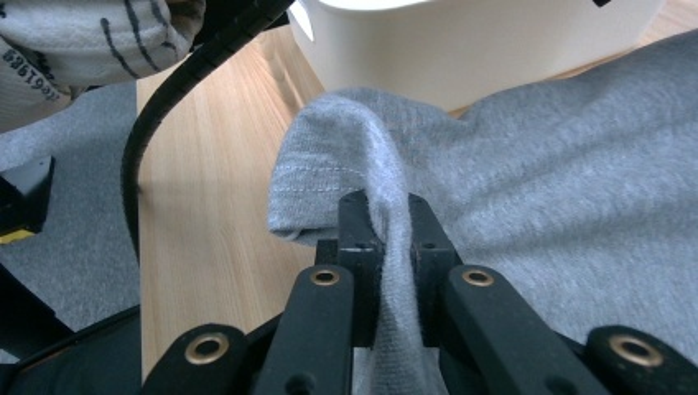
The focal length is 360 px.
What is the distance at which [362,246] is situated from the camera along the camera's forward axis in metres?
0.08

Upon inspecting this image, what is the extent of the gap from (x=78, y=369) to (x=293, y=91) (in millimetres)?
280

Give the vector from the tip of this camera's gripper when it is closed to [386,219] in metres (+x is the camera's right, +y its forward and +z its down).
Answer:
(0.001, -0.022, -0.001)

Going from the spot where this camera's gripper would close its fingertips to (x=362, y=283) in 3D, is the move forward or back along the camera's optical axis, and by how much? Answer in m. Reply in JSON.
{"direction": "back", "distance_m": 0.032}

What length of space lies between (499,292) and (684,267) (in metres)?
0.17

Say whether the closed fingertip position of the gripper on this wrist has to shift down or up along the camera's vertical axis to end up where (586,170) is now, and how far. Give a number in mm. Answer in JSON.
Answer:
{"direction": "up", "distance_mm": 21}

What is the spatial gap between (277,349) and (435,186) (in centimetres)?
15.7

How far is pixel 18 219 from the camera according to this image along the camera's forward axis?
3.375ft

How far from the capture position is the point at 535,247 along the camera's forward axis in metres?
0.18

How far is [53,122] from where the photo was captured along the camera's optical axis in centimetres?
137.0

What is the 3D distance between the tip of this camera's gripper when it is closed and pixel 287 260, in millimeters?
109

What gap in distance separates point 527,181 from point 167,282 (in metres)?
0.21

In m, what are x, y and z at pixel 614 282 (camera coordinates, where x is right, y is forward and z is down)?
(0.126, 0.167, 0.040)

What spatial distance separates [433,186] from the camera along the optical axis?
196 mm

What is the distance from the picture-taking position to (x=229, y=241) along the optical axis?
0.22 m

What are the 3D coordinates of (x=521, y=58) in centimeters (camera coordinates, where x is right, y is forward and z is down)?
(11.8, 24.3, -9.5)

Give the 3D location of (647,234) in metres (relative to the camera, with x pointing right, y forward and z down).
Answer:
(0.150, 0.177, 0.019)

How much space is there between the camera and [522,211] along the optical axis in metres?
0.18

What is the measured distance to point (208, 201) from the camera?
242 mm

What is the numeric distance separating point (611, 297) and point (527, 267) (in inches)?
1.48

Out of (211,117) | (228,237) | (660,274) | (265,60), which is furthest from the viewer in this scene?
(265,60)

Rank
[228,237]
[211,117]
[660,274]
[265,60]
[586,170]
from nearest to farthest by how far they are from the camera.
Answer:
[660,274] < [586,170] < [228,237] < [211,117] < [265,60]

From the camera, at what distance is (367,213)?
0.318 ft

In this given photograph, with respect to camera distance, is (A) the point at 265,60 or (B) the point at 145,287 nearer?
(B) the point at 145,287

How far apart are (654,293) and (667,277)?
1.2cm

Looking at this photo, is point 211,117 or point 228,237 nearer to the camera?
point 228,237
